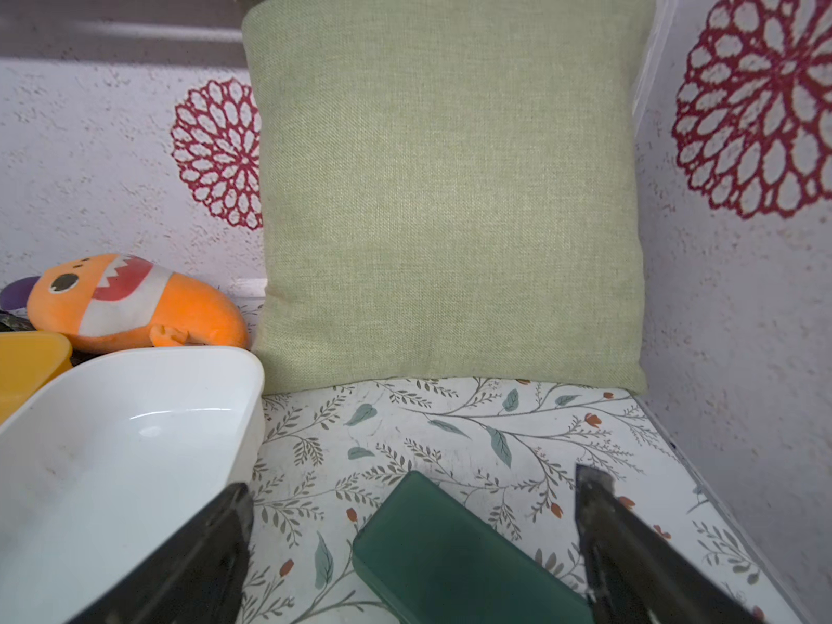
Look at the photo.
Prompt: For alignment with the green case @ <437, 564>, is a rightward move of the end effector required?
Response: Yes.

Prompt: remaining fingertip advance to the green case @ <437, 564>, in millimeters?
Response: Roughly 68 millimeters.

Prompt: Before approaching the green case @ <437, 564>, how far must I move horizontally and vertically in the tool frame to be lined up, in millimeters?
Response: Right by 14 millimeters and down by 150 millimeters.

